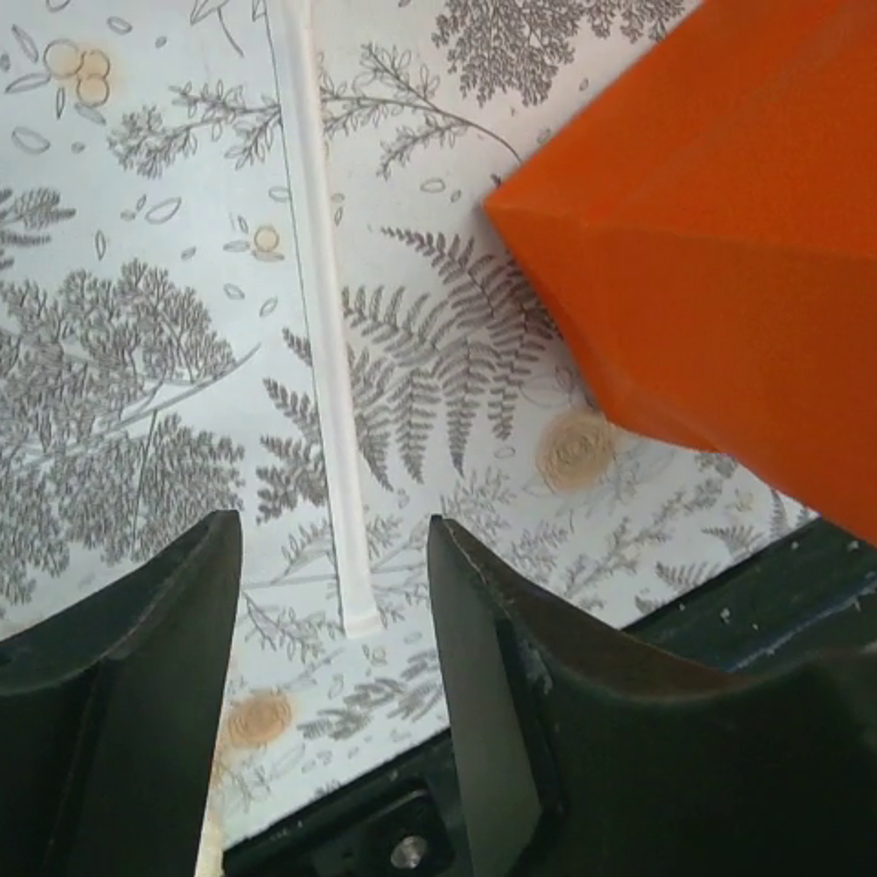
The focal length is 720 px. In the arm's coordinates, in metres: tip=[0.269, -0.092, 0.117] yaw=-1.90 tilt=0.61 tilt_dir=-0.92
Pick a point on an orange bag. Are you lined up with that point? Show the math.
Orange bag: at (722, 232)
Where the gripper would land if lowered straight down: (225, 393)
Error right in the picture ≈ 0.088 m
Error up in the picture ≈ 0.058 m
Picture right, in the arm's axes = (cos(yaw), sin(yaw)) = (cos(-1.90), sin(-1.90)) = (-0.323, -0.946)
Picture up, in the arm's axes = (-sin(yaw), cos(yaw)) = (0.946, -0.323)
Move = error right * picture right + error up * picture up = 0.088 * (-0.323, -0.946) + 0.058 * (0.946, -0.323) = (0.026, -0.102) m
Target = tip + move = (0.269, -0.092) + (0.026, -0.102) = (0.295, -0.194) m
Length of the move = sqrt(0.026^2 + (-0.102)^2) = 0.105 m
Lined up (within 0.02 m)? 0.105 >= 0.02, so no
